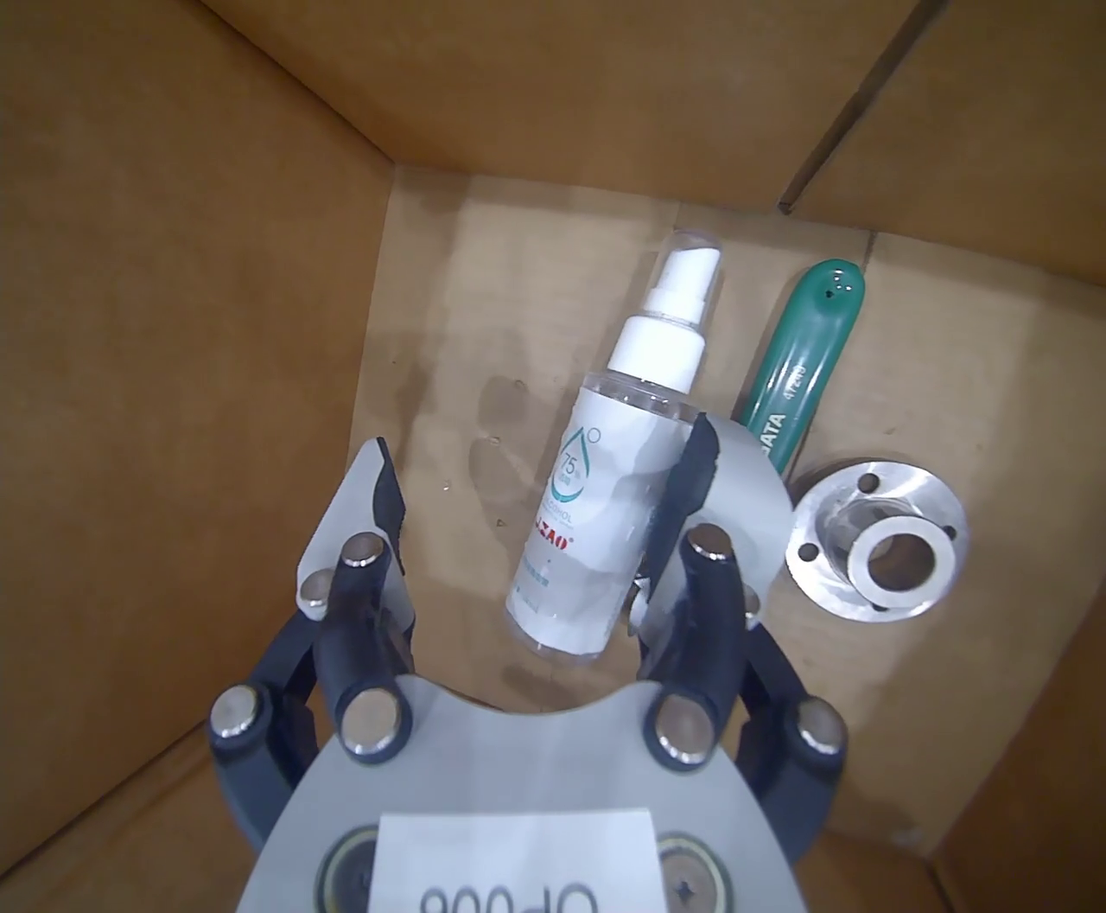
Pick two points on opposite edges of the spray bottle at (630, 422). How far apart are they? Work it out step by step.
Real size ≈ 14.3 cm
Opposite edges: (542, 654), (702, 235)
Size in pixels = √((702 - 542)² + (654 - 235)²) = 449 px
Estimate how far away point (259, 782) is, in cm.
6.2
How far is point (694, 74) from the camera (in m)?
0.086
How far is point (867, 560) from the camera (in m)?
0.119
